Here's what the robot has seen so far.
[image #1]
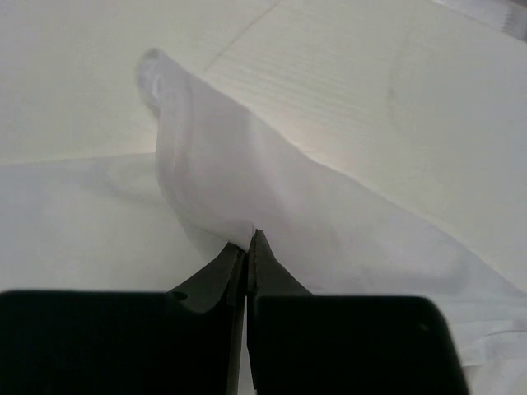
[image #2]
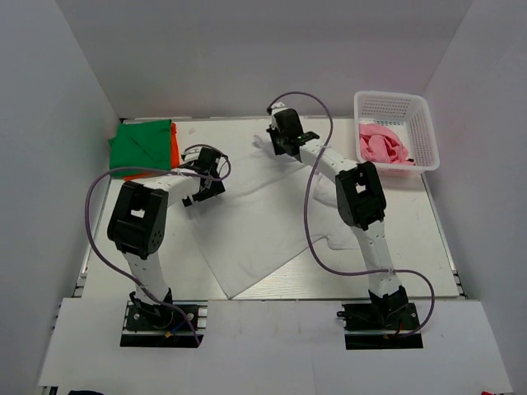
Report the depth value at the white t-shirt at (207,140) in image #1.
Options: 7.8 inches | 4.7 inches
7.8 inches
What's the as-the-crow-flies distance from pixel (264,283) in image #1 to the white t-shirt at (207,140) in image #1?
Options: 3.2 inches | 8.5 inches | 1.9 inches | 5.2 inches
5.2 inches
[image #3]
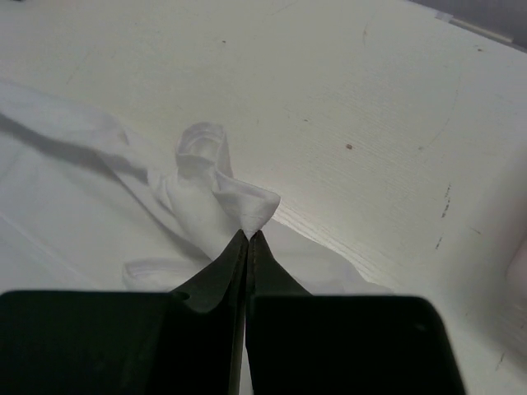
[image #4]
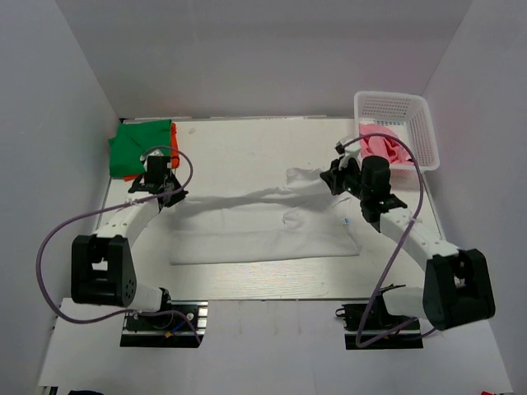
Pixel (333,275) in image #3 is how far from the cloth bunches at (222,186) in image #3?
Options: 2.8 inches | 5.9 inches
5.9 inches
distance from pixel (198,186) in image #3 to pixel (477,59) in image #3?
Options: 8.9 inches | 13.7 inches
13.7 inches
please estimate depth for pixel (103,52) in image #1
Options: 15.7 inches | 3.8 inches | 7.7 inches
7.7 inches
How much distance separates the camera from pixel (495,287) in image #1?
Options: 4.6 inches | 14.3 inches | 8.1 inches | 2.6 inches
8.1 inches
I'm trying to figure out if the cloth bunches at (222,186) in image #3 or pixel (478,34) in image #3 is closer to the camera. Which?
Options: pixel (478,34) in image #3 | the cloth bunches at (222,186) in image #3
the cloth bunches at (222,186) in image #3
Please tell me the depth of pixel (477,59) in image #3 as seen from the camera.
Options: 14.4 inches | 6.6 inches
14.4 inches
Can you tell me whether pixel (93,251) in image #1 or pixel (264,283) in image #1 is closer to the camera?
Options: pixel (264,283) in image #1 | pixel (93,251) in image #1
pixel (264,283) in image #1
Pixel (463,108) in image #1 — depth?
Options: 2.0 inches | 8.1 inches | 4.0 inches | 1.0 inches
8.1 inches
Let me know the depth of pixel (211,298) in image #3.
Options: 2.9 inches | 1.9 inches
2.9 inches
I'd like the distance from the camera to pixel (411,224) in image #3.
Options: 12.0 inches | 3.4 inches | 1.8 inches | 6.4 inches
12.0 inches
